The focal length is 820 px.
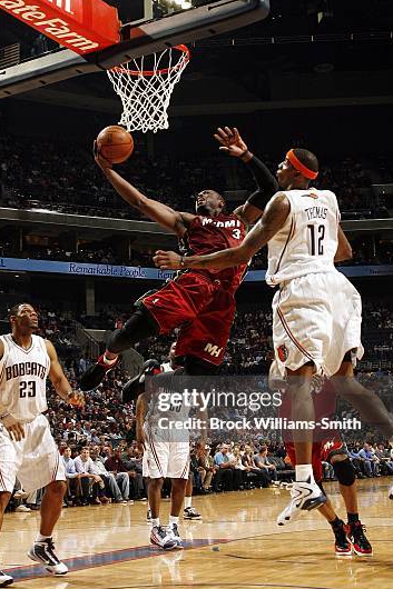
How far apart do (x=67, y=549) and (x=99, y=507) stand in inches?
257

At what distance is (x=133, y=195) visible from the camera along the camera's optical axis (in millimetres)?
5763

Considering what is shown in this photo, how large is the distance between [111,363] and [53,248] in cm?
2720

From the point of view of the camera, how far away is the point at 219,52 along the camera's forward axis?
29918 mm

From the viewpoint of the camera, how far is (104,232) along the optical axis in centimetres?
3061

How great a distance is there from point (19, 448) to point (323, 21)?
2490 centimetres

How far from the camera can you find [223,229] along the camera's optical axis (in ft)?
20.8

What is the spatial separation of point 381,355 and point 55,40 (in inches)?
970

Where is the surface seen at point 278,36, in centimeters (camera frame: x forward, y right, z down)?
(2895, 291, -914)

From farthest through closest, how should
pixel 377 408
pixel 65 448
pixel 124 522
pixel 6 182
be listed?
pixel 6 182
pixel 65 448
pixel 124 522
pixel 377 408

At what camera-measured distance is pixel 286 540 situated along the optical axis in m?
7.71

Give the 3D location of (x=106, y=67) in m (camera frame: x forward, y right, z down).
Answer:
(6.32, -0.69, -1.75)

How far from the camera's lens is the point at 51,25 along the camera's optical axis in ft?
20.1

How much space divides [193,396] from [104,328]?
20.9 meters

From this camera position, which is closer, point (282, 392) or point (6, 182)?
point (282, 392)

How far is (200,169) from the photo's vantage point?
110 ft

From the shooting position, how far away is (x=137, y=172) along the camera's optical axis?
1276 inches

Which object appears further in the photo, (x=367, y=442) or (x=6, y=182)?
(x=6, y=182)

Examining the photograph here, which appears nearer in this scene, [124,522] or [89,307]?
[124,522]

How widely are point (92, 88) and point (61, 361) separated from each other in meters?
12.7

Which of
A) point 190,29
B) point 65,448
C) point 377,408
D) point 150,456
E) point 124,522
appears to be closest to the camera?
point 377,408

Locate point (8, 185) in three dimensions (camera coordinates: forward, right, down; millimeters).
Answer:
(29291, -6720, -3917)

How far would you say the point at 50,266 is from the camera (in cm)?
2905
